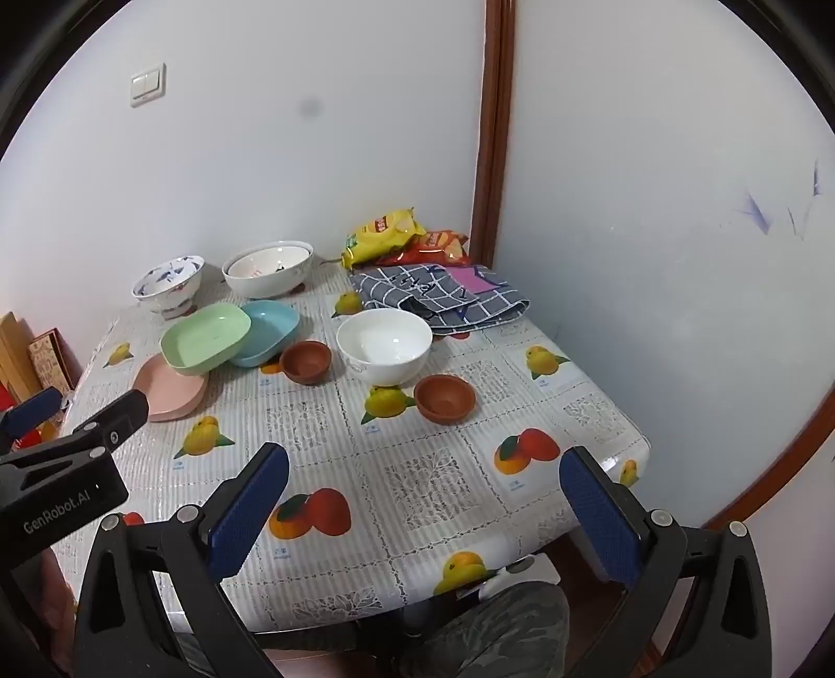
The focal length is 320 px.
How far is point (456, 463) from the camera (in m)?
0.33
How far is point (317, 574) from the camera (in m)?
0.23
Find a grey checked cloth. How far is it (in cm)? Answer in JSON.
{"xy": [456, 300], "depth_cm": 54.4}
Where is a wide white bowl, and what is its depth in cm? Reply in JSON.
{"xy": [265, 259], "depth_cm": 63.5}
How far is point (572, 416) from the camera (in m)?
0.39
